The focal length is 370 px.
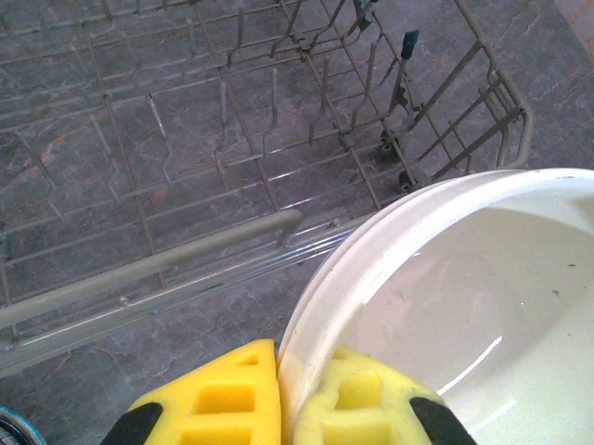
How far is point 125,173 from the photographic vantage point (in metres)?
0.347

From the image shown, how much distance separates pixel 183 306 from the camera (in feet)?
1.042

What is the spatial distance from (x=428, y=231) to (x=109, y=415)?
1.039 ft

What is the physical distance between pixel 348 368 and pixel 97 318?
0.447 feet

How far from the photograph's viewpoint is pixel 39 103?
14.08 inches

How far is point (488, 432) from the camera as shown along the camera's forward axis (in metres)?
0.127

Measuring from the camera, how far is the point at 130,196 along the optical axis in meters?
0.337

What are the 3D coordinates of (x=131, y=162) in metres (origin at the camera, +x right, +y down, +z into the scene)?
(-0.156, -0.059, 0.351)

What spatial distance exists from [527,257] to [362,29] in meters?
0.317

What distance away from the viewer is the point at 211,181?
1.166 ft

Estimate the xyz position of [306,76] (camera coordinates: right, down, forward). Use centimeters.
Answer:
(1.6, -16.4, 40.7)

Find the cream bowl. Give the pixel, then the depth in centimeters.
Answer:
[456, 307], 12.7 centimeters

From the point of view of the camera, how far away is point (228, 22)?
416 mm

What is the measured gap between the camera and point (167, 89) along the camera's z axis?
14.82 inches

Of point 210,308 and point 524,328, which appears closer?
point 524,328

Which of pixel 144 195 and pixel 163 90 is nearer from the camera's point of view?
pixel 144 195

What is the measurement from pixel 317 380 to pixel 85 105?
1.289 ft

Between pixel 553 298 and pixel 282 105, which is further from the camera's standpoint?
pixel 282 105

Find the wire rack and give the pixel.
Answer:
[232,139]
